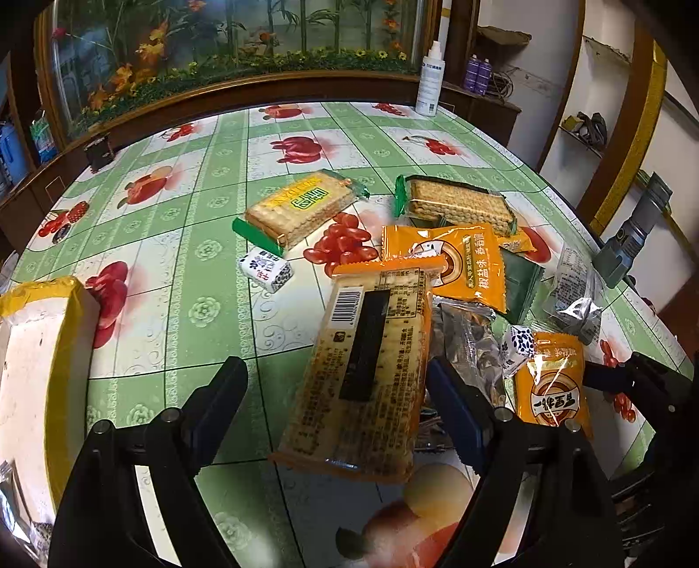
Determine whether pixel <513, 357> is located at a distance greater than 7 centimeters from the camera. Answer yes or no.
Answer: Yes.
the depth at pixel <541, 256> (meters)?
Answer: I'd estimate 0.213 meters.
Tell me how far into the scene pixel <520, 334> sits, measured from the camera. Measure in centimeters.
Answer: It's roughly 12.5 centimeters from the lens.
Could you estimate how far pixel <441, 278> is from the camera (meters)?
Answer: Looks like 0.160 meters.
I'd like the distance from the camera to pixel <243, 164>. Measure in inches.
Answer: Around 11.3 inches.
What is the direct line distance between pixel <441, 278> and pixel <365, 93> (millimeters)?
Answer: I get 1211 millimeters.
